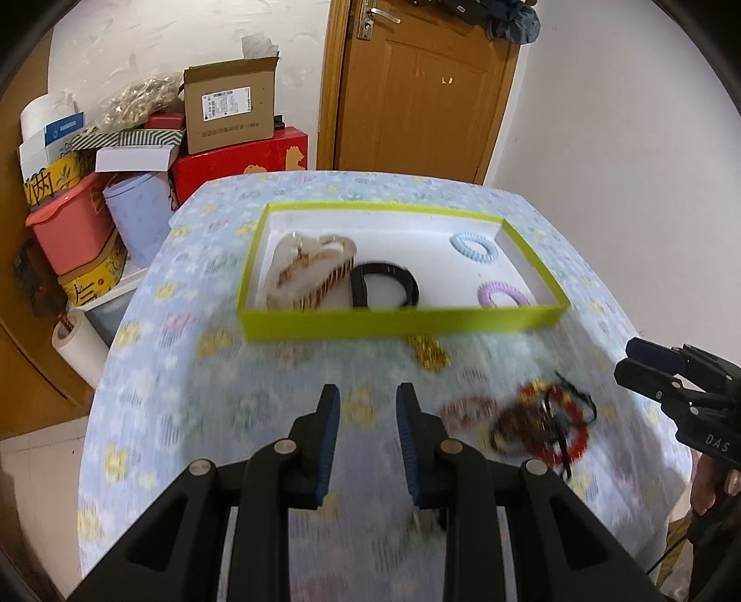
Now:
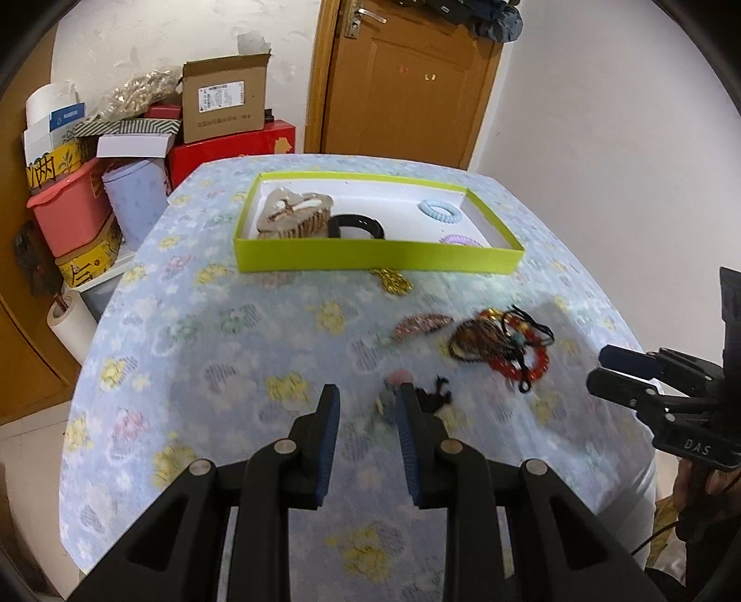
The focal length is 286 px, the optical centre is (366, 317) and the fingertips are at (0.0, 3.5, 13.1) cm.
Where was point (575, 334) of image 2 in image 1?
[613, 394]
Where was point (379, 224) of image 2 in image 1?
[410, 275]
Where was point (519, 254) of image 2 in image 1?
[563, 309]
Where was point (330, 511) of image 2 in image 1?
out of view
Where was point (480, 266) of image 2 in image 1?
[523, 324]
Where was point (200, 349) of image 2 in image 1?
[209, 447]
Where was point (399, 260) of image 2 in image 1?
[436, 327]
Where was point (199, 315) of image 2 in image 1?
[204, 402]
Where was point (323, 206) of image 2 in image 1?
[345, 256]
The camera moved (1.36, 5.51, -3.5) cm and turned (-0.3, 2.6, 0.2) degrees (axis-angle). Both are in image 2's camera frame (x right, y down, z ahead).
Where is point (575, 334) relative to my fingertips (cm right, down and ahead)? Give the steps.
Same point in image 1: (613, 394)
Lens distortion: too large to triangulate
Depth ≈ 23.6 cm
Right of the camera ≈ 21.5 cm
Down from the camera ≈ 1.7 cm
From the fingertips = (right, down, depth) − fingertips = (21.5, 1.7, 23.6) − (0.0, 3.5, 13.1) = (21.5, -1.8, 10.5) cm
Between the fingers? no
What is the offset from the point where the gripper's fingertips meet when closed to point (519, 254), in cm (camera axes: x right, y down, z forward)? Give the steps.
Same point in image 1: (563, 309)
Lens distortion: too large to triangulate
Depth ≈ 26.0 cm
Right of the camera ≈ 15.8 cm
Down from the camera ≈ -6.5 cm
From the fingertips = (right, down, depth) − fingertips = (15.8, -6.5, 26.0) − (0.0, 3.5, 13.1) = (15.8, -10.0, 12.9) cm
Between the fingers? no
